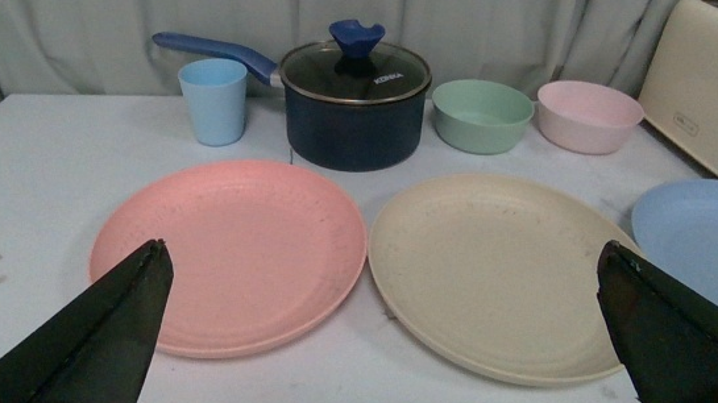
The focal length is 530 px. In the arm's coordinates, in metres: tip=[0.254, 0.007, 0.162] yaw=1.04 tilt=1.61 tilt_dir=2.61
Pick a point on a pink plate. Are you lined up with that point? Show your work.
Pink plate: pixel (265, 237)
Spot straight below the gripper: below the image
Error right in the image ≈ -0.054 m
Error up in the image ≈ 0.307 m
Image right, in the arm's axes = (cos(yaw), sin(yaw)) = (cos(1.04), sin(1.04)) = (0.506, 0.862)
Image up, in the arm's axes = (-sin(yaw), cos(yaw)) = (-0.862, 0.506)
Move = error right × image right + error up × image up = -0.054 × (0.506, 0.862) + 0.307 × (-0.862, 0.506) = (-0.292, 0.109) m
Target = tip + move = (0.254, 0.007) + (-0.292, 0.109) = (-0.038, 0.116) m
Length of the move = √((-0.292)² + 0.109²) = 0.312 m
Lined up (within 0.02 m)? 0.312 ≥ 0.02, so no
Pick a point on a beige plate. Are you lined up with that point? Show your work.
Beige plate: pixel (485, 258)
Spot straight below the gripper: below the image
Error right in the image ≈ 0.139 m
Error up in the image ≈ 0.272 m
Image right, in the arm's axes = (cos(yaw), sin(yaw)) = (cos(1.04), sin(1.04)) = (0.506, 0.862)
Image up, in the arm's axes = (-sin(yaw), cos(yaw)) = (-0.862, 0.506)
Move = error right × image right + error up × image up = 0.139 × (0.506, 0.862) + 0.272 × (-0.862, 0.506) = (-0.164, 0.257) m
Target = tip + move = (0.254, 0.007) + (-0.164, 0.257) = (0.090, 0.264) m
Length of the move = √((-0.164)² + 0.257²) = 0.305 m
Lined up (within 0.02 m)? 0.305 ≥ 0.02, so no
